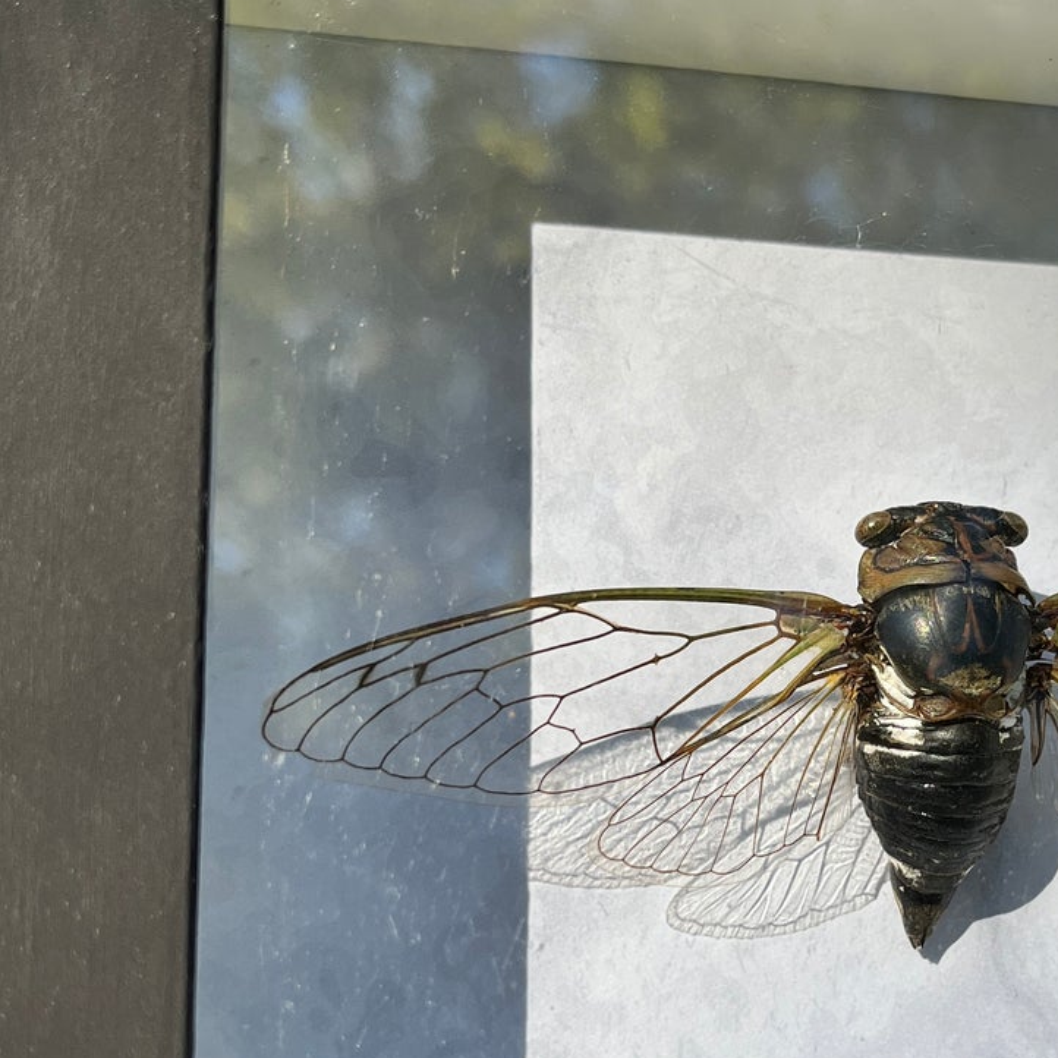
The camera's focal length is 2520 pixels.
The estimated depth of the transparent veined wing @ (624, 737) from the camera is 19.1 cm.
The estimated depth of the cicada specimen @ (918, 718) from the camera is 19.2 cm.
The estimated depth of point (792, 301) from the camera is 19.8 cm.
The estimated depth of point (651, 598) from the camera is 19.0 cm.
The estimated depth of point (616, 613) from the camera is 19.0 cm.
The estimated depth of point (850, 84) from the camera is 20.1 cm.
